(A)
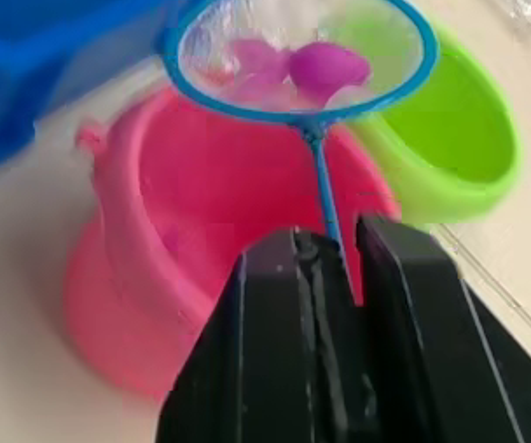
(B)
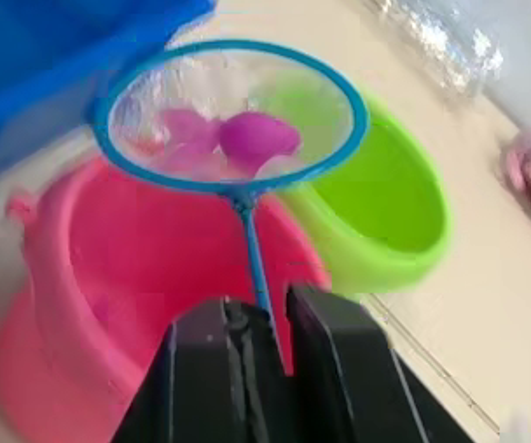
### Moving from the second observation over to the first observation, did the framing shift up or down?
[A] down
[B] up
A

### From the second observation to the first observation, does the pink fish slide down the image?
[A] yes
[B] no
B

